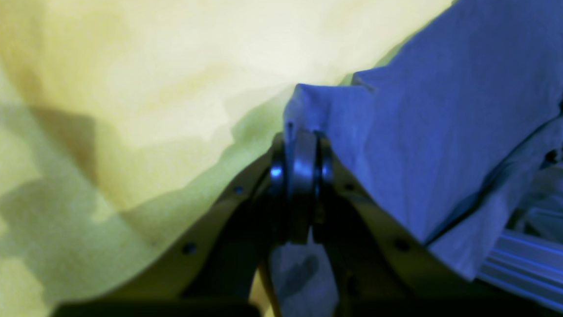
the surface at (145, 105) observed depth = 10 cm.
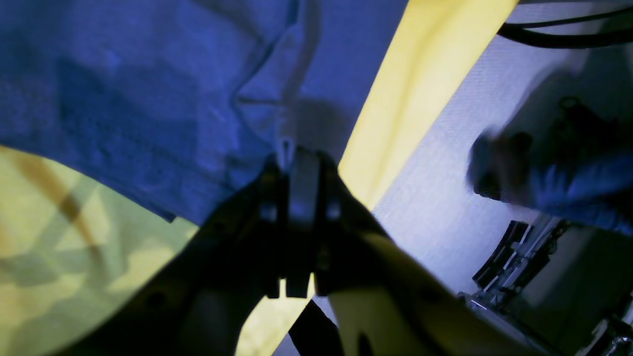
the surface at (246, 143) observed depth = 16 cm.
